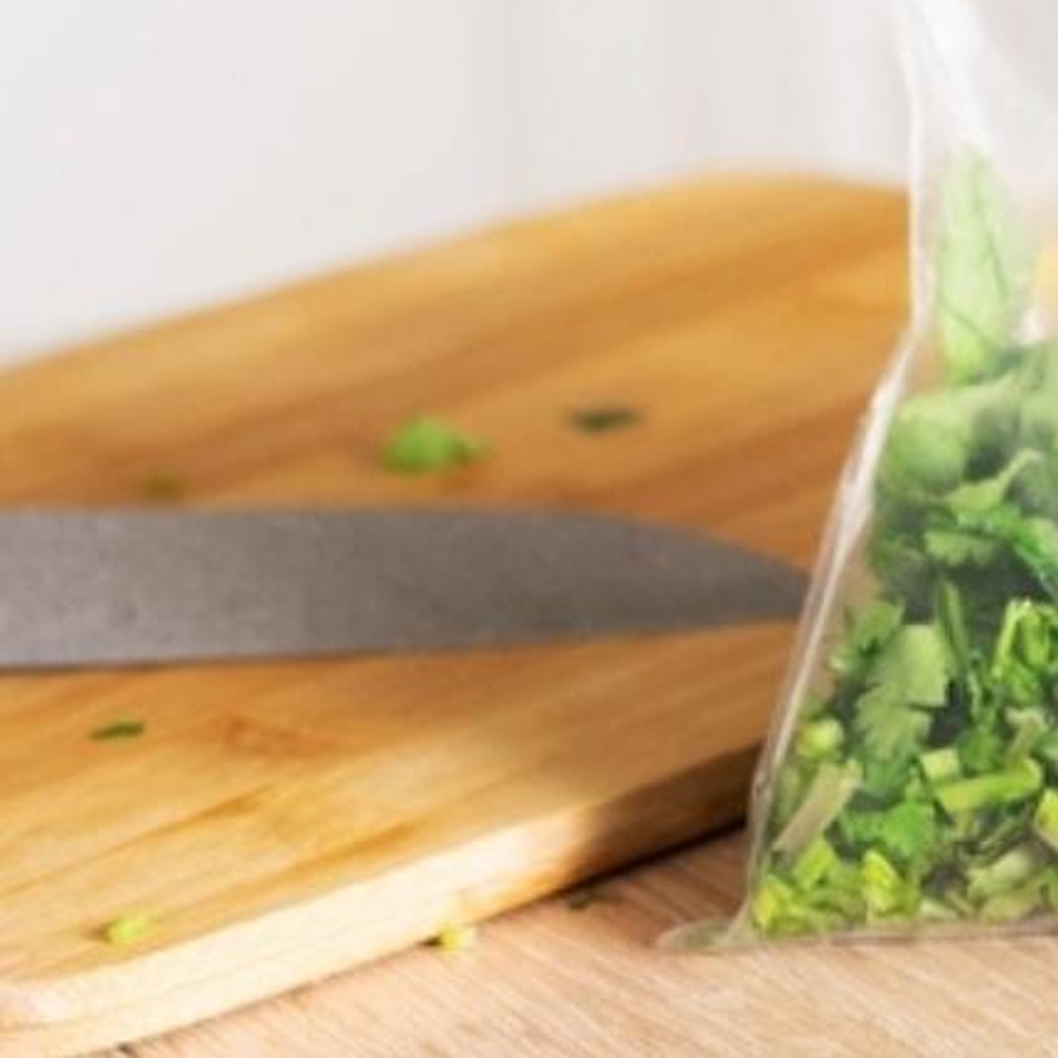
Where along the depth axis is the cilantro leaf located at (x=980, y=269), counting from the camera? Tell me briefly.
Around 873 millimeters.
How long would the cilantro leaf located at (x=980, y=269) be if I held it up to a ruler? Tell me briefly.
Looks like 34 millimeters.
